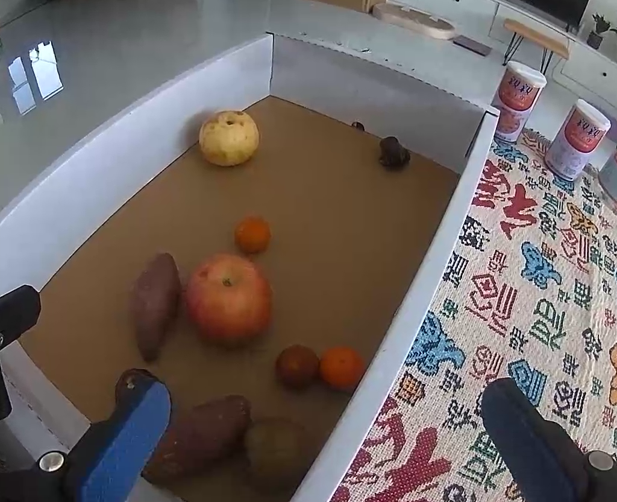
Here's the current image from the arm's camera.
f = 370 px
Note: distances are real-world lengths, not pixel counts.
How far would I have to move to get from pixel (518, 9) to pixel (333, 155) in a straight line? 254.6cm
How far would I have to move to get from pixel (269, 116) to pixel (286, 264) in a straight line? 23.3cm
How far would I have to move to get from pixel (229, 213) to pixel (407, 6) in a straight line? 279.9cm
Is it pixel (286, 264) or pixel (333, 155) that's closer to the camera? pixel (286, 264)
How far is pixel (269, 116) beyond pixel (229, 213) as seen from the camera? 10.3cm
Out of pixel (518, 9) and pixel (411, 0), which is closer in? pixel (518, 9)
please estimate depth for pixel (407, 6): 231.6cm
